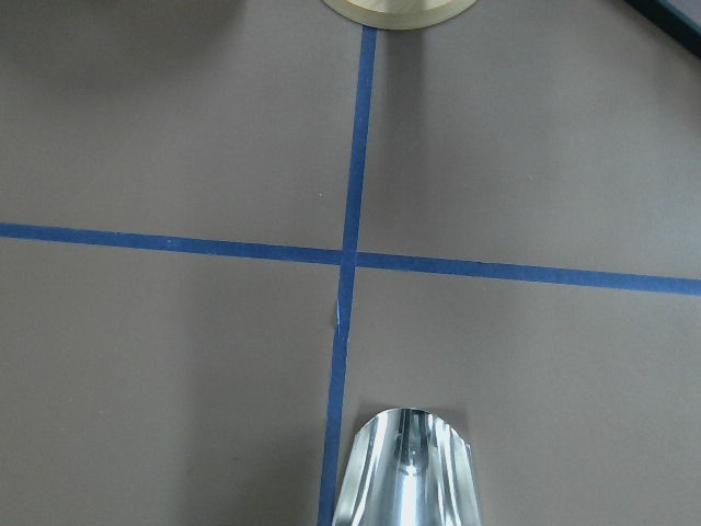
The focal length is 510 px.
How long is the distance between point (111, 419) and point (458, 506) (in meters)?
0.236

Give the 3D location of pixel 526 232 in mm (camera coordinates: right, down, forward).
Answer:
(115, -19, 334)

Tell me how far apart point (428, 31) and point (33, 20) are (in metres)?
0.283

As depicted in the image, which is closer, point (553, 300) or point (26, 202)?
point (553, 300)

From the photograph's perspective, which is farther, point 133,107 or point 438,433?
point 133,107

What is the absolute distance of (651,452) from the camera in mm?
322

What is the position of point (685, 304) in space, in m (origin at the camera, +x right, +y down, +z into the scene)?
(0.215, 0.028, 0.326)

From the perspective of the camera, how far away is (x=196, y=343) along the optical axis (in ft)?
1.126

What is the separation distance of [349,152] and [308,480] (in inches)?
8.67

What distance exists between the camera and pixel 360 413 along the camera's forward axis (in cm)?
33.4

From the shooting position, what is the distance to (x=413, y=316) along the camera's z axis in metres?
0.336

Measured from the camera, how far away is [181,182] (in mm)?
350

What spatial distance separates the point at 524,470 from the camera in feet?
1.071

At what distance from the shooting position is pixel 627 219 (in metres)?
0.331

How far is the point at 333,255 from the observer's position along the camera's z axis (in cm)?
34.1

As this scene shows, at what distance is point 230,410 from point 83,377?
0.105 m

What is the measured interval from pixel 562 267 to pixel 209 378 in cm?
24.6

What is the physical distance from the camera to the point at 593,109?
1.101ft

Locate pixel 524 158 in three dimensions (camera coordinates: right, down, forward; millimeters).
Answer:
(114, -68, 337)

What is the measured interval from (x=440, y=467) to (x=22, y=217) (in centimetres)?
33.0

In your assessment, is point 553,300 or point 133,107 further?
point 133,107
